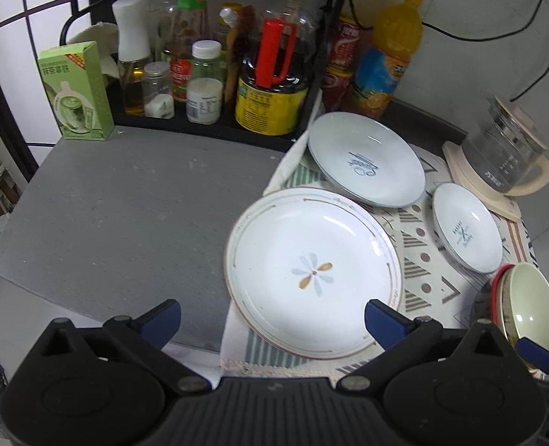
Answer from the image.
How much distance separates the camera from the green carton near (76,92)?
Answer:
around 28.5 cm
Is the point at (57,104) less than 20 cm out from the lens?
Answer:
no
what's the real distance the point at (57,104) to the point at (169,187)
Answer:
around 23.8 cm
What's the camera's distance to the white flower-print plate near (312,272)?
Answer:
around 30.6 cm
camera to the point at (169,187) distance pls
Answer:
around 34.5 cm
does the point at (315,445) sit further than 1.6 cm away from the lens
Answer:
yes
